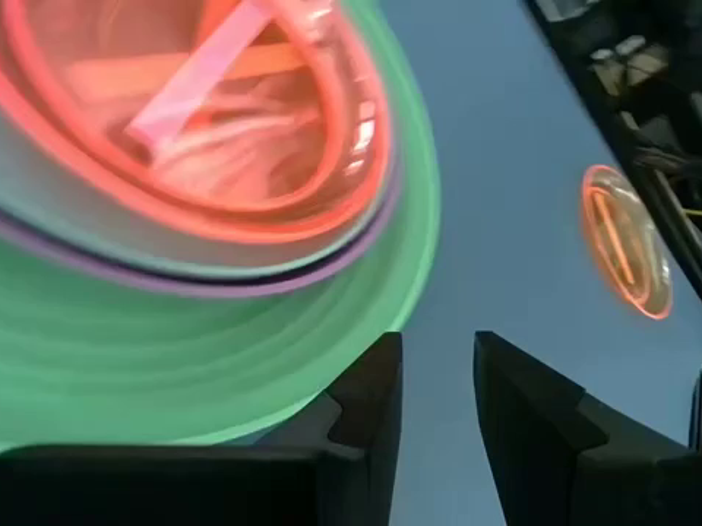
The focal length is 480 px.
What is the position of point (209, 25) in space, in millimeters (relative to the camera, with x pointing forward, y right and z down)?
(197, -56, -96)

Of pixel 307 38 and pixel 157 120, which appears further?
pixel 307 38

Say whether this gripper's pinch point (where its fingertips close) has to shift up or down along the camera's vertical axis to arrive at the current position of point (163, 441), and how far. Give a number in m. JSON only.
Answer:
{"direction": "down", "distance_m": 0.025}

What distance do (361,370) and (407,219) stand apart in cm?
14.3

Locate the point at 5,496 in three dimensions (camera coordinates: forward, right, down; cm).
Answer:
(3.8, -2.6, 1.8)

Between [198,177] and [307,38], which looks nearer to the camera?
[198,177]

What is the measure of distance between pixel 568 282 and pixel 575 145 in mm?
184

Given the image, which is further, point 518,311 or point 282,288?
point 518,311

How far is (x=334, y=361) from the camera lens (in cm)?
16.0

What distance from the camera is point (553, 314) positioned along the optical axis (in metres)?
0.321

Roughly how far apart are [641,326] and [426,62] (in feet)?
0.992

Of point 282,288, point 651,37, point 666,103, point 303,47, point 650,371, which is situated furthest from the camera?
point 666,103

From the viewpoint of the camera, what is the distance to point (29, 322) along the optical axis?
0.134m

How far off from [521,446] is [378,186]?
0.151 m

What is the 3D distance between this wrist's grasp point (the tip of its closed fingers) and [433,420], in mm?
125

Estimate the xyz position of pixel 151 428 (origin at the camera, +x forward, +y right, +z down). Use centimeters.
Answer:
(12.4, -5.1, 4.2)

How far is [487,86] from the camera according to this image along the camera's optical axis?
0.379m

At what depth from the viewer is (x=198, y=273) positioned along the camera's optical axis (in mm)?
138

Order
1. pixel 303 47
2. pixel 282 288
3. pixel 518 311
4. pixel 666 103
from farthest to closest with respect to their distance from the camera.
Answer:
pixel 666 103, pixel 518 311, pixel 303 47, pixel 282 288

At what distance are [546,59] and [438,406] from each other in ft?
1.405

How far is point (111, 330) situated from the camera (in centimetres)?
14.5

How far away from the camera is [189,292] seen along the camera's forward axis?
136 millimetres

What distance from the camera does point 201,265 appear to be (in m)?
0.140

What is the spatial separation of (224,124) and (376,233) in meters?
0.072

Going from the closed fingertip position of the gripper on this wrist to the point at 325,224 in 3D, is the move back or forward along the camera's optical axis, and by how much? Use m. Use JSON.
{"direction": "forward", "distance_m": 0.074}

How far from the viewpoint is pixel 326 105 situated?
0.220m

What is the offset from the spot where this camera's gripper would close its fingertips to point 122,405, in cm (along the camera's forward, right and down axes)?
(2.1, -8.0, 1.7)
